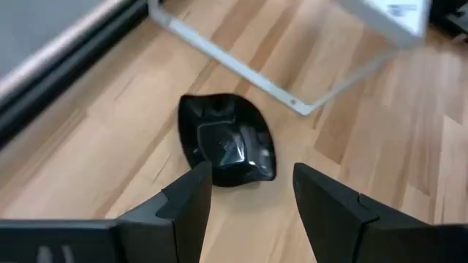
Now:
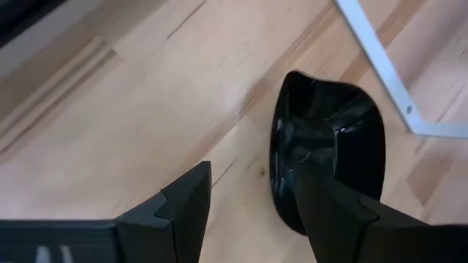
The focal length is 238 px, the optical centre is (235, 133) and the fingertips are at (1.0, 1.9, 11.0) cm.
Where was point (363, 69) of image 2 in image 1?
[246, 87]
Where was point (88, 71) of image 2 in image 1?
[71, 128]
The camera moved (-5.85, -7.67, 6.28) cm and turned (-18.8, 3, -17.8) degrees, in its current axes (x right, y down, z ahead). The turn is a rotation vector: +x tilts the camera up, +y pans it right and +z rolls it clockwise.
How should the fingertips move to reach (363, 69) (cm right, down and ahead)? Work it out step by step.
Match in image 1: (246, 87)
Lens distortion: small
Without the rotation = (246, 87) rotated by (18.8, -3, 17.8) degrees = (263, 3)
Parallax in x = 263 - 363 = -100 px
Pixels from centre = 263 - 235 = 28 px
Depth = (focal length · move right - pixels from centre · move ahead) / parallax = (238 · (-5.85) - 28 · 6.28) / (-100) = (-1392.3 - 175.84) / (-100) = -1568.14 / (-100) = 15.7 cm
Right of the camera = (x - centre x) · depth / focal length = (363 - 235) · 15.7 / 238 = 8.4 cm
Down from the camera = (y - centre y) · depth / focal length = (69 - 133) · 15.7 / 238 = -4.2 cm
From the fingertips = (right, down, depth) - fingertips = (8.4, -4.2, 15.7) - (1.0, 1.9, 11.0) = (7.4, -6.1, 4.7) cm
Between the fingers? no
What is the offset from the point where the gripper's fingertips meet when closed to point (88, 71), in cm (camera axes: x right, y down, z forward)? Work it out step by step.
Match in image 1: (71, 128)
Lens distortion: small
Without the rotation = (71, 128) rotated by (18.8, -3, 17.8) degrees = (57, -16)
Parallax in y = -16 - 71 = -87 px
Pixels from centre = -16 - 133 = -149 px
Depth = (focal length · move down - pixels from centre · move ahead) / parallax = (238 · (-7.67) - (-149) · 6.28) / (-87) = (-1825.46 - (-935.72)) / (-87) = -889.74 / (-87) = 10.2 cm
Right of the camera = (x - centre x) · depth / focal length = (88 - 235) · 10.2 / 238 = -6.3 cm
Down from the camera = (y - centre y) · depth / focal length = (71 - 133) · 10.2 / 238 = -2.7 cm
From the fingertips = (right, down, depth) - fingertips = (-6.3, -2.7, 10.2) - (1.0, 1.9, 11.0) = (-7.3, -4.6, -0.8) cm
Between the fingers? no
